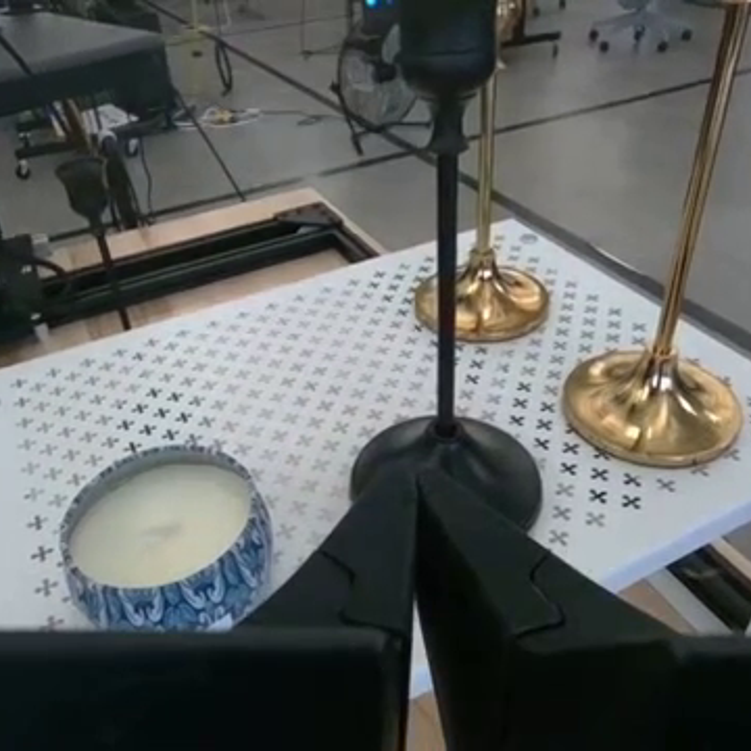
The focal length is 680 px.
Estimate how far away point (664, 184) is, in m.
2.71
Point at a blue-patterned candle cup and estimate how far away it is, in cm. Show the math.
Location: (165, 524)
Edge pixels: (61, 539), (270, 539)
Span in pixels = 270 - 61 = 209 px
True span: about 6.0 cm
Depth = focal length * true span / span in pixels = 680 * 6.0 / 209 = 19.5 cm
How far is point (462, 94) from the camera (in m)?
0.16
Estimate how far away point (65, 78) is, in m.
0.98
